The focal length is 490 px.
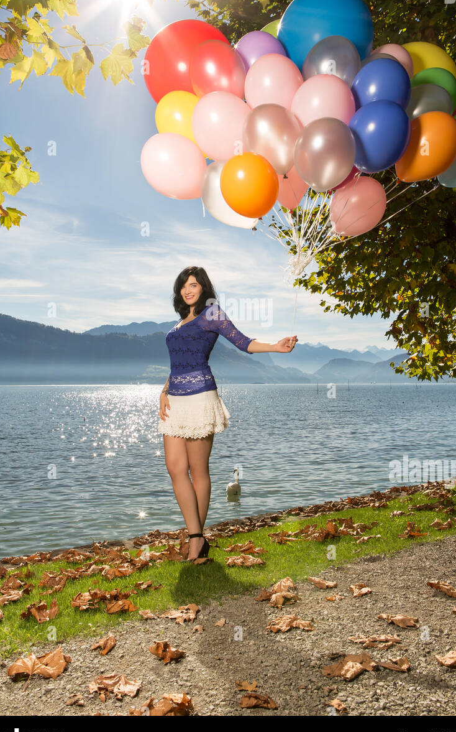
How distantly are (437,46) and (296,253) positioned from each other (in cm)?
261

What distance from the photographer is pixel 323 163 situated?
13.0ft

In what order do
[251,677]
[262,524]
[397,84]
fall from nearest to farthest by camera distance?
[251,677], [397,84], [262,524]

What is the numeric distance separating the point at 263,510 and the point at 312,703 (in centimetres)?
1060

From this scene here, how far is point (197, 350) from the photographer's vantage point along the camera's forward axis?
5.30 metres

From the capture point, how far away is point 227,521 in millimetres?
10379

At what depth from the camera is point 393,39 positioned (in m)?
6.96

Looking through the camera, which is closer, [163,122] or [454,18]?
[163,122]

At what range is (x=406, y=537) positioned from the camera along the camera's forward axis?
21.6 feet

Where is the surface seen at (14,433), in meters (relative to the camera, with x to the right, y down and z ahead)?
(-23.05, 7.16, 53.57)

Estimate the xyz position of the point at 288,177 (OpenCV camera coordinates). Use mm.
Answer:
(606, -1882, 4737)

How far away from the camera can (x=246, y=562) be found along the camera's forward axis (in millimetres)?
5652

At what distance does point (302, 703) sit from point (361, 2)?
5.73m

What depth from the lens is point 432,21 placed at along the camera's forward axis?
21.6ft

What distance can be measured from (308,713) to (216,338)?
3.36 m

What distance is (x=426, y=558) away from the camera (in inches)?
222

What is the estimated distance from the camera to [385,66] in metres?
4.05

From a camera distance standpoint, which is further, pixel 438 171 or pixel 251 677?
pixel 438 171

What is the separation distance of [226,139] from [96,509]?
1360cm

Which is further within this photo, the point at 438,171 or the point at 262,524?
the point at 262,524

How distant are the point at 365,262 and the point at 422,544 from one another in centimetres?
452

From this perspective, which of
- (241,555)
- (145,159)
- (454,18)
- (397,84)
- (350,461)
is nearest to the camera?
(397,84)

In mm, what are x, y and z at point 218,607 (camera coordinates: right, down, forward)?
(-77, 2149, 4477)
